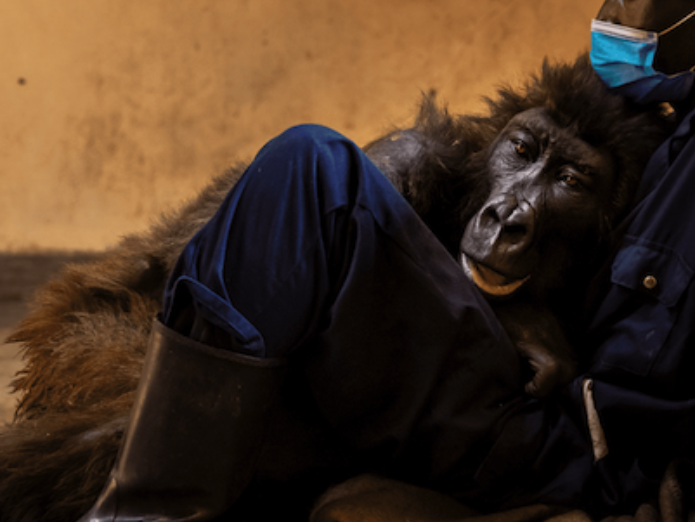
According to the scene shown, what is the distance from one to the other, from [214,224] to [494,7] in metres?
3.09

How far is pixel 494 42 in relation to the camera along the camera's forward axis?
433cm

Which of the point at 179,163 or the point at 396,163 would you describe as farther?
the point at 179,163

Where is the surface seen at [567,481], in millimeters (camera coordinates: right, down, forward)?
(337, 337, 1565)

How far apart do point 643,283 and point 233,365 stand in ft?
2.01

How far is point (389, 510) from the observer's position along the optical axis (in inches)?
62.1

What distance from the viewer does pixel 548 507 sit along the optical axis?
5.13 feet

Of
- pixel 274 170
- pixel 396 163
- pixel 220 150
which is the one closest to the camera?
pixel 274 170

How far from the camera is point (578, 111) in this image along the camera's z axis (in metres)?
1.72

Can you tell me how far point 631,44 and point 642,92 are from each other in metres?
0.08

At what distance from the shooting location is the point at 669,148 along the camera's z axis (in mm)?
1631

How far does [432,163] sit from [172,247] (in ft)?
2.13

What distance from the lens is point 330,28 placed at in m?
4.43

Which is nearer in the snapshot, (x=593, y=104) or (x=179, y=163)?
(x=593, y=104)

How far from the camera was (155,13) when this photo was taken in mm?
4488

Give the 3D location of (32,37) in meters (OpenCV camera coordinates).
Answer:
(-1.31, -0.93, 4.53)

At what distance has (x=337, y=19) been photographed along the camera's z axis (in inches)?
174

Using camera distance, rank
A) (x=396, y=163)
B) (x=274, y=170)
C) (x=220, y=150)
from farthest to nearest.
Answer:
1. (x=220, y=150)
2. (x=396, y=163)
3. (x=274, y=170)

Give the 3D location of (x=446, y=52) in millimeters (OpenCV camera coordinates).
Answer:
(413, -864, 4365)

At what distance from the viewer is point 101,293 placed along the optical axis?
2.28 meters

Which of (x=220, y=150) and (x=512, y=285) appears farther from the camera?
(x=220, y=150)

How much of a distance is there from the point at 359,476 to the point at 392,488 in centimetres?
6

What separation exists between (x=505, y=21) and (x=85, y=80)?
5.82 feet
